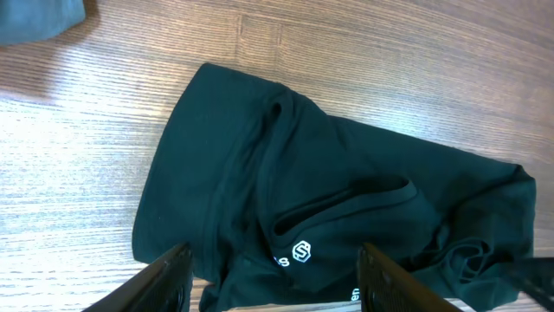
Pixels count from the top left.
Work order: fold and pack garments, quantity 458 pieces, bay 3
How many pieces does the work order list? 458 pieces
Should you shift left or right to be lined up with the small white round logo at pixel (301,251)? right
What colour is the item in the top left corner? The item in the top left corner is blue.
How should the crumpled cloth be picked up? Pinch a raised fold of the fabric gently and lift it slowly so it can hang loose.
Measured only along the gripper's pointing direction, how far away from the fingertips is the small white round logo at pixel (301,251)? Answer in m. 0.107
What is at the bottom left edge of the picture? A dark gripper finger
